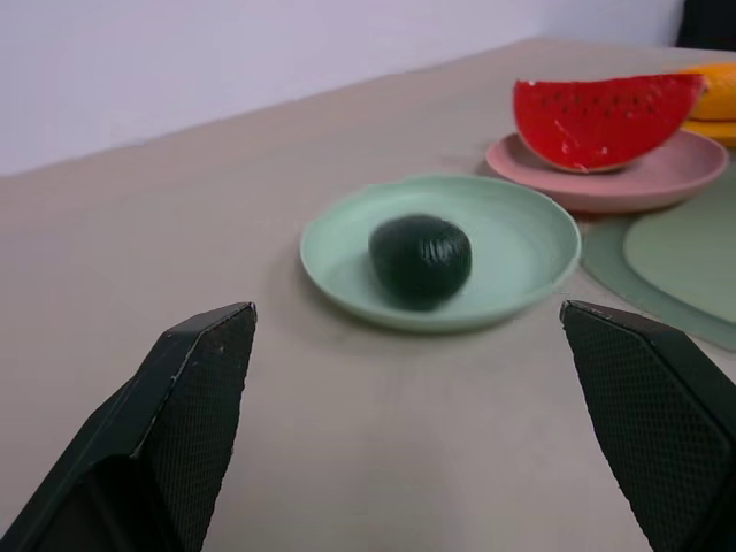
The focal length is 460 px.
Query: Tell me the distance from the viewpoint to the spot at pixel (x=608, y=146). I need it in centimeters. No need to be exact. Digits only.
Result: 39
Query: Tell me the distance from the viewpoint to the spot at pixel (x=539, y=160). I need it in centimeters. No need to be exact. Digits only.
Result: 44
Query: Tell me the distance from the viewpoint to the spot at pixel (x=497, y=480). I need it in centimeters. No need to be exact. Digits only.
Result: 19
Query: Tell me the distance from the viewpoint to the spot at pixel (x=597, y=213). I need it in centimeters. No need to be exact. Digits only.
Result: 35
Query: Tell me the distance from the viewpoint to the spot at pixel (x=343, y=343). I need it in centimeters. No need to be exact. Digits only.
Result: 26
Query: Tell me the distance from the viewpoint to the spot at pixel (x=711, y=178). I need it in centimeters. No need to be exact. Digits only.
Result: 33
